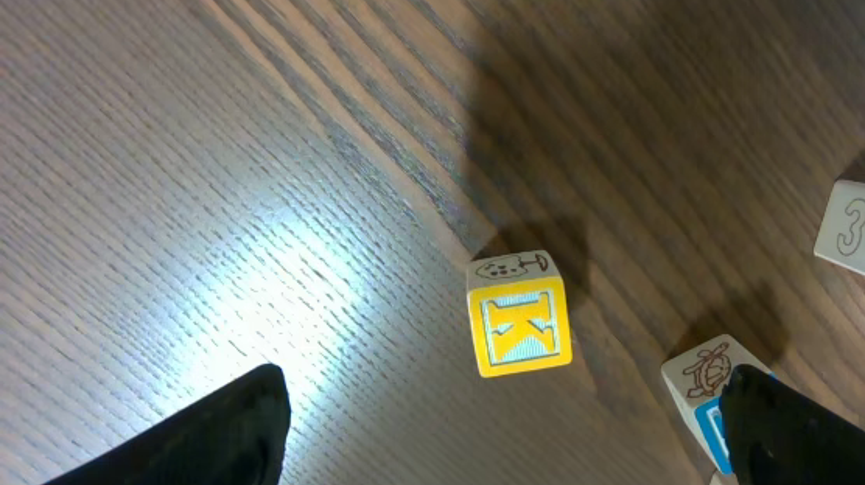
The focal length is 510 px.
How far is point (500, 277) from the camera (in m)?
0.160
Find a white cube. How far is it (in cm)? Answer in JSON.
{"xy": [696, 372], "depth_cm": 18.3}
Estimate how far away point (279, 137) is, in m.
0.168
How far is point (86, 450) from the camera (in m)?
0.187
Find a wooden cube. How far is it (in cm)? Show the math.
Position in the image: (517, 299)
Edges: (509, 256), (526, 370)
Size in the image = √((526 - 509)² + (370 - 256)²) = 115 px
True size ≈ 3.8 cm
Distance from the camera = focal length · true size / size in the image = 510 · 3.8 / 115 = 16.9 cm
